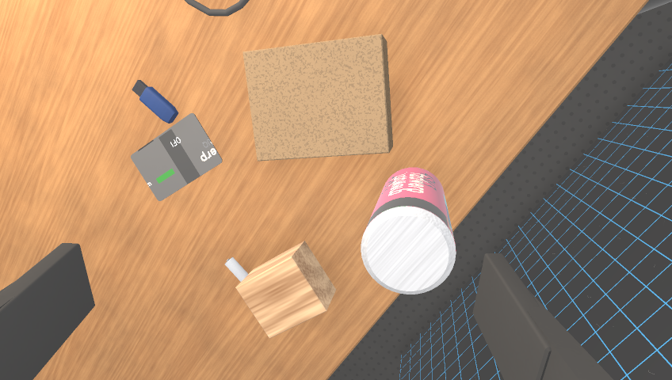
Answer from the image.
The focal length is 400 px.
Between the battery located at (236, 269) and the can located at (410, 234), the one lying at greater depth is the battery.
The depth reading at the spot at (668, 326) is 53.3 centimeters.
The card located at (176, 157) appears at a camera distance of 38.9 centimeters.
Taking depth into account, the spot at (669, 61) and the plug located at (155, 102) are 119.4 centimeters apart.
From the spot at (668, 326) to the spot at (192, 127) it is 64.7 centimeters.
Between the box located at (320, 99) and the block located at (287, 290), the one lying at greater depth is the block.
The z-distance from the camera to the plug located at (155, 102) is 37.0 centimeters.
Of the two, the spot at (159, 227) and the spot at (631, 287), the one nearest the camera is the spot at (159, 227).
